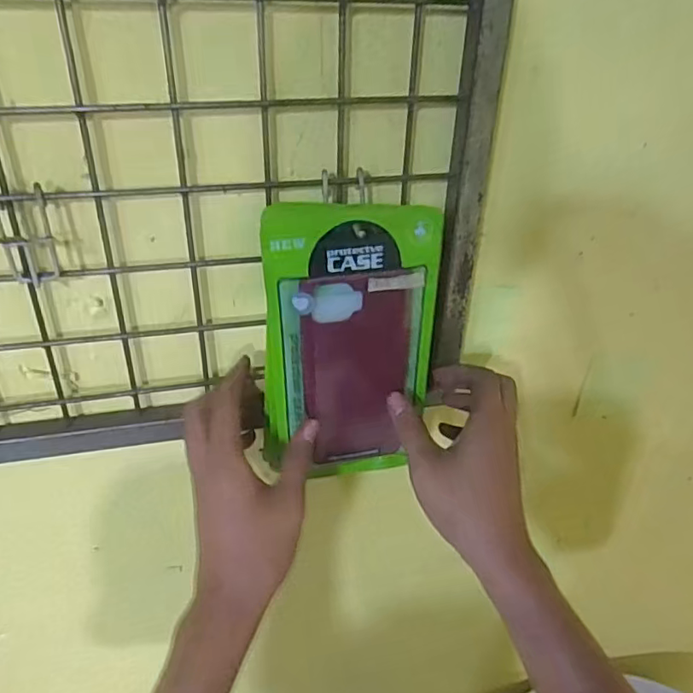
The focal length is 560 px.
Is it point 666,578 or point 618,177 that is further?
point 666,578

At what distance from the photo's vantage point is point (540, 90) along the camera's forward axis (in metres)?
0.390

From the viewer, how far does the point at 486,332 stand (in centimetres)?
48.0

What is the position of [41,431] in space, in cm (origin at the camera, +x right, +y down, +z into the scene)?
(-22.3, 6.2, 41.1)

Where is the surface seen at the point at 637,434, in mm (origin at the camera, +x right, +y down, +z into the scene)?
(313, 95, 605)

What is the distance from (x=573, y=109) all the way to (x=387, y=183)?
14.9 cm

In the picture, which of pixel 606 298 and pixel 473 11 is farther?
pixel 606 298

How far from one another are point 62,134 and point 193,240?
3.76 inches

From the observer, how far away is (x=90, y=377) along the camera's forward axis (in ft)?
1.349

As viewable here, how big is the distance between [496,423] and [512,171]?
7.29 inches

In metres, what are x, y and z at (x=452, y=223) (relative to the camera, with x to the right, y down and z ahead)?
(0.075, -0.087, 0.395)

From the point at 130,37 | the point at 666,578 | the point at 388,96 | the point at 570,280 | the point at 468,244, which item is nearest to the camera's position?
the point at 130,37

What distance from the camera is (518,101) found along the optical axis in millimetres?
388

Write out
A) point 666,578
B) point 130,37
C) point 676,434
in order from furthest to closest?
point 666,578 > point 676,434 > point 130,37

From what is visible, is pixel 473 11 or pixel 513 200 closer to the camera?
pixel 473 11

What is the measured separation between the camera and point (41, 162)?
33.7 cm

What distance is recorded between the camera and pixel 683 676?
1.003 m

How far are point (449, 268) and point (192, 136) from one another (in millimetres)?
195

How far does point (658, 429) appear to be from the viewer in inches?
23.85

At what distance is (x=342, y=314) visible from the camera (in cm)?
36.5

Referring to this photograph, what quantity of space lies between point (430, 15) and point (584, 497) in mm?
520

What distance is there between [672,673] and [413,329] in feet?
3.328

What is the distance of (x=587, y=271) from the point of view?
0.473 metres
